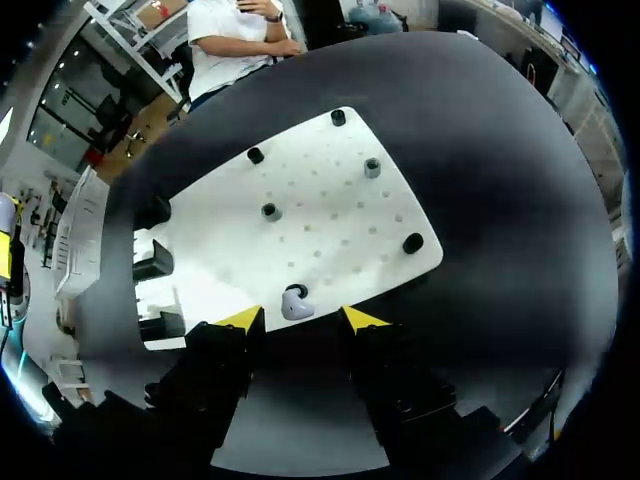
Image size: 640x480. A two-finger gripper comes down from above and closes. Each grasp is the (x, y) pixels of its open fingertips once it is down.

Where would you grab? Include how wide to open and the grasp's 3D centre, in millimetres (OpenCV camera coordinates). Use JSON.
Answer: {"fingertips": [[140, 286], [185, 246]], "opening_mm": 89, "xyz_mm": [-146, 35, 169]}

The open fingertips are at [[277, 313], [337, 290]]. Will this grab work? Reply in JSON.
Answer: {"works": true}

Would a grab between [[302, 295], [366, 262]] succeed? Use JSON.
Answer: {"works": false, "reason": "finger_hits_object"}

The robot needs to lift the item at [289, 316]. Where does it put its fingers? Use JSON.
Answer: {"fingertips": [[292, 335], [317, 273]]}

